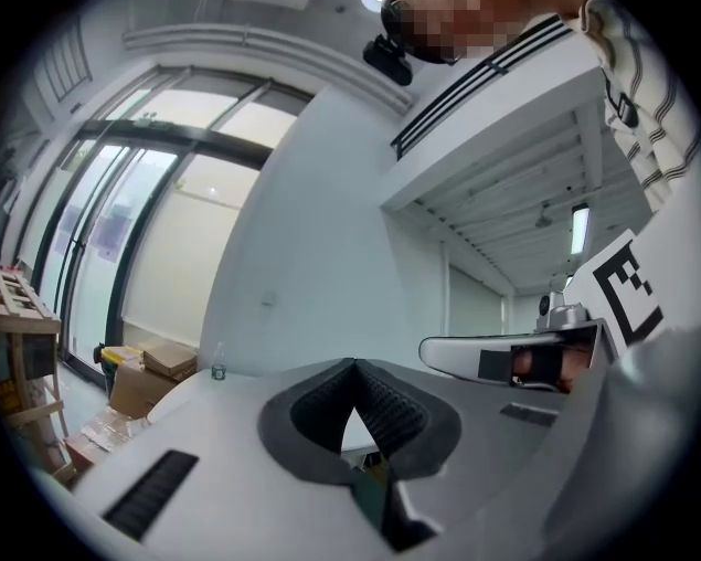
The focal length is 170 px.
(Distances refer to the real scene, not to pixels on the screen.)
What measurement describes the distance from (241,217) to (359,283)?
102.1cm

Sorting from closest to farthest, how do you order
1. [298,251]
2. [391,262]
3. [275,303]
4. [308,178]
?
[275,303], [298,251], [308,178], [391,262]

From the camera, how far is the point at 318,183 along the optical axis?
1326mm

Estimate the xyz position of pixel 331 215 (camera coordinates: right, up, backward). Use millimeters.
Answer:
(-158, 545, -1342)

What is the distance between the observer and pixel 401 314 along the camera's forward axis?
155.8 cm

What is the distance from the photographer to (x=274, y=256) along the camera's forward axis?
3.543 feet

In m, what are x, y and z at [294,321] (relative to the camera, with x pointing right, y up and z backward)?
(-0.381, -0.282, -1.082)

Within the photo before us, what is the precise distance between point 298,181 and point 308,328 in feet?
3.86

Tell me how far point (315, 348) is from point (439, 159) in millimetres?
1682

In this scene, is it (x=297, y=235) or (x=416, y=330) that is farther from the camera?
(x=416, y=330)

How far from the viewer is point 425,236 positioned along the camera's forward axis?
1.96m

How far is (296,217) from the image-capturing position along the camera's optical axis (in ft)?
3.92

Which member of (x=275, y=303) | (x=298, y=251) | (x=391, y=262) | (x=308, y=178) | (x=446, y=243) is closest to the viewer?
(x=275, y=303)

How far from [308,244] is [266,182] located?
1.986 feet

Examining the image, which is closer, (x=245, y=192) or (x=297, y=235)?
(x=297, y=235)

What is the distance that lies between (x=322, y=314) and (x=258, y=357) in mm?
520

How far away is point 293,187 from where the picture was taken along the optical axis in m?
1.21

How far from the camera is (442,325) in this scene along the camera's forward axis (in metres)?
1.88

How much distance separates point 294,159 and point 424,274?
5.860ft

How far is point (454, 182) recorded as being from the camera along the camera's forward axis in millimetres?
1410

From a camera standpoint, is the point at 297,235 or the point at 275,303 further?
the point at 297,235

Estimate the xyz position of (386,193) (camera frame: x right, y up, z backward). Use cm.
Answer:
(37.6, 89.7, -158.2)

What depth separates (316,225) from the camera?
4.143 ft
